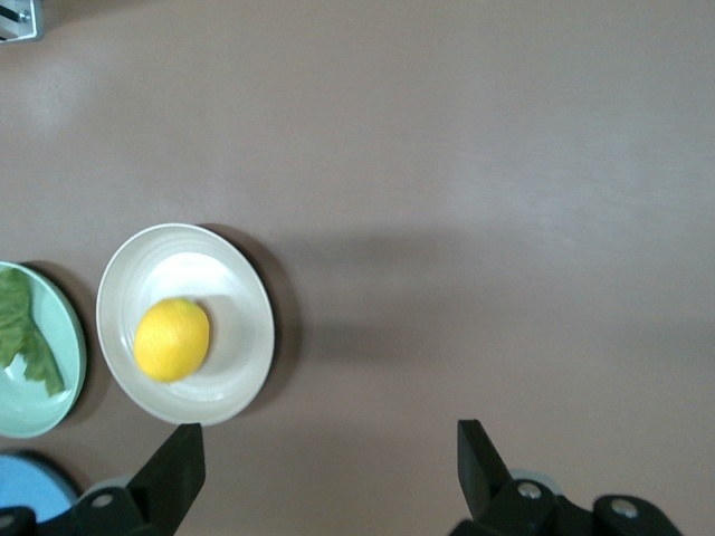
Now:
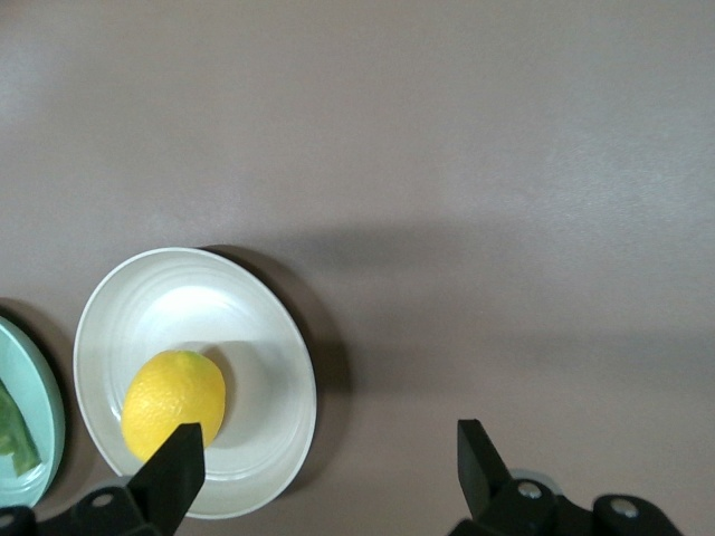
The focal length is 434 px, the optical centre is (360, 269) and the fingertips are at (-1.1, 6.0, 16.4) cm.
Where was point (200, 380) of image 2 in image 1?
[191, 319]
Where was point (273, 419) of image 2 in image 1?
[243, 354]
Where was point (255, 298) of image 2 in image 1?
[234, 263]
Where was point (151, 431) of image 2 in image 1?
[155, 352]
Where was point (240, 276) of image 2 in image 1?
[224, 246]
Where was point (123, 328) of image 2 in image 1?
[134, 285]
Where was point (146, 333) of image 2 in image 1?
[152, 288]
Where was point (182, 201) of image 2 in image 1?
[181, 190]
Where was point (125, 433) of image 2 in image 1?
[136, 355]
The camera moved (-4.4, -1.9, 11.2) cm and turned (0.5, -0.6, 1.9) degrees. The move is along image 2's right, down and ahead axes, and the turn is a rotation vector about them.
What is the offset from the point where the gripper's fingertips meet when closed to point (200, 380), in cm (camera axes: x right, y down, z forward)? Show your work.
Same point in image 1: (191, 319)
Lens distortion: small
Without the rotation = (191, 319) rotated by (-0.5, 0.6, -1.9) degrees = (198, 328)
Shift in y = 328 - 380 = -52 px
Pixels from centre = 328 - 269 = 59 px
Depth = (focal length · move down - pixels from centre · move ahead) / shift = (434 · (-1.9) - 59 · 11.2) / (-52) = (-824.6 - 660.8) / (-52) = -1485.4 / (-52) = 28.6 cm
Right of the camera = (x - centre x) · depth / focal length = (200 - 360) · 28.6 / 434 = -10.5 cm
Down from the camera = (y - centre y) · depth / focal length = (380 - 269) · 28.6 / 434 = 7.3 cm
Offset = (right, down, depth) - fingertips = (-10.5, 7.3, 28.6) - (-1.1, 6.0, 16.4) = (-9.4, 1.3, 12.2) cm
If I closed now, would that point be between the fingertips? no
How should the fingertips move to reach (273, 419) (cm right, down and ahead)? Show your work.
Same point in image 1: (243, 354)
Lens distortion: small
Without the rotation = (243, 354) rotated by (-0.5, 0.6, -1.9) degrees = (251, 361)
Shift in y = 361 - 419 = -58 px
Pixels from centre = 361 - 269 = 92 px
Depth = (focal length · move down - pixels from centre · move ahead) / shift = (434 · (-1.9) - 92 · 11.2) / (-58) = (-824.6 - 1030.4) / (-58) = -1855 / (-58) = 32.0 cm
Right of the camera = (x - centre x) · depth / focal length = (273 - 360) · 32.0 / 434 = -6.4 cm
Down from the camera = (y - centre y) · depth / focal length = (419 - 269) · 32.0 / 434 = 11.1 cm
Offset = (right, down, depth) - fingertips = (-6.4, 11.1, 32.0) - (-1.1, 6.0, 16.4) = (-5.3, 5.1, 15.6) cm
If I closed now, would that point be between the fingertips? no
